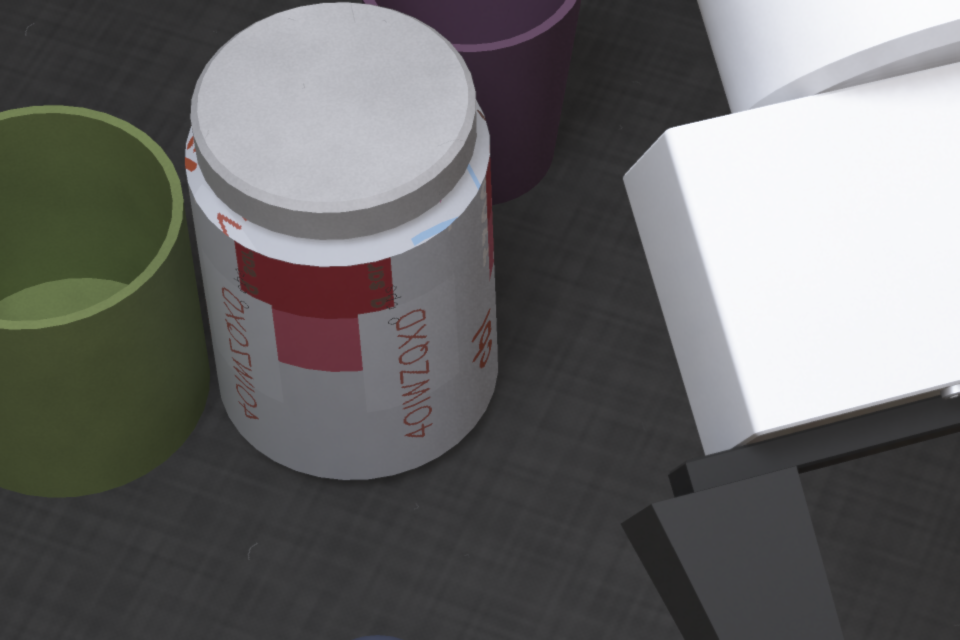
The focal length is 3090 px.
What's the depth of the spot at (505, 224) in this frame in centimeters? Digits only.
96.7
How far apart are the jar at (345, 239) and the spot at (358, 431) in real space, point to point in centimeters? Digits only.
7.9
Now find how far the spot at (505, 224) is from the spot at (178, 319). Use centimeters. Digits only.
13.1
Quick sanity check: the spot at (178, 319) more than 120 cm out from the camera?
no
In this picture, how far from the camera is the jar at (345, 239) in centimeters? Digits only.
82.3
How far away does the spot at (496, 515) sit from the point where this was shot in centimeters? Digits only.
89.8
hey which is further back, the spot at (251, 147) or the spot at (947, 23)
spot at (251, 147)
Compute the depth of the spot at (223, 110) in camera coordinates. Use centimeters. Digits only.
83.3
